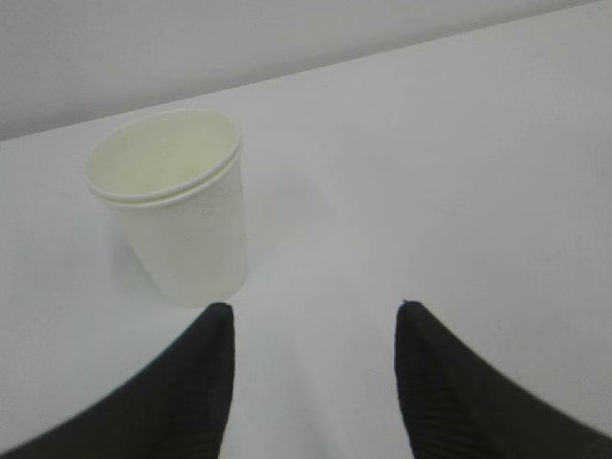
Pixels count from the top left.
Find the table and give the pixel. Answer: 459,173
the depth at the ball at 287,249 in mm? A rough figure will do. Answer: Not in view.
How far back from the lens is the paper cup in mm? A rough figure will do. Answer: 190
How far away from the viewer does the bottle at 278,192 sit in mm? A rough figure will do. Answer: Not in this picture.
